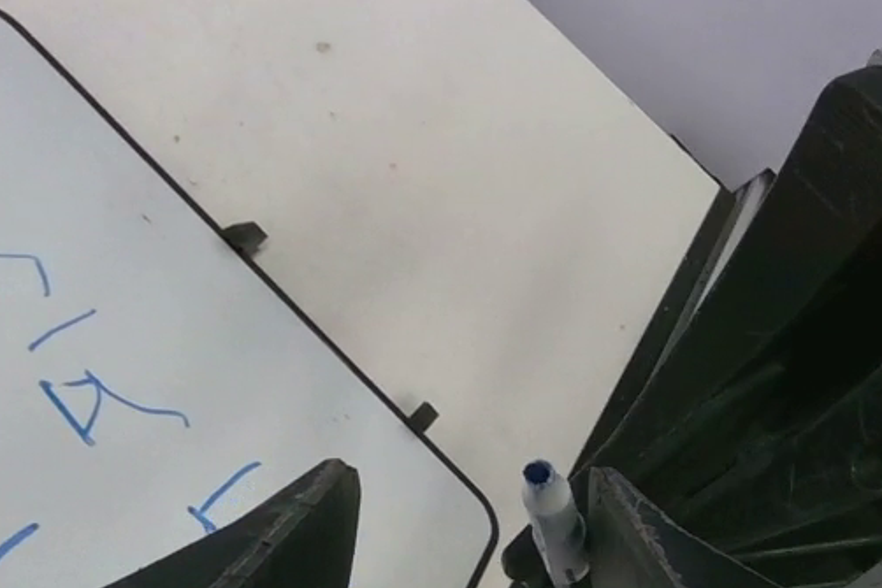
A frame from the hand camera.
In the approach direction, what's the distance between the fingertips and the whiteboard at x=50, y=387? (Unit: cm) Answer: 11.4 centimeters
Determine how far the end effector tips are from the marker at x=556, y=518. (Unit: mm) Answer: 19 millimeters
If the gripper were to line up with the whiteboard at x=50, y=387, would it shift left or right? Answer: left
